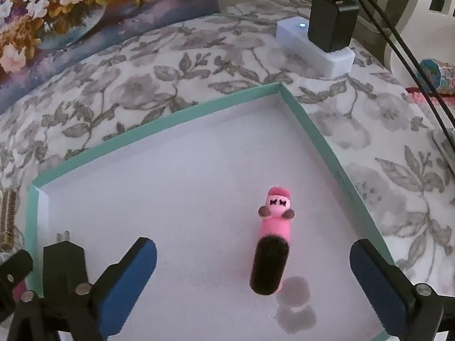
Prompt: Cropping in from just one edge, from which edge, top or bottom, would the black charger at pixel (334,14) survive longer than the pink doll at pixel (275,229)?
Response: bottom

Prompt: Of the pink doll at pixel (275,229) and the black charger at pixel (334,14), is the pink doll at pixel (275,229) the one that isn't nearer the camera?
Response: no

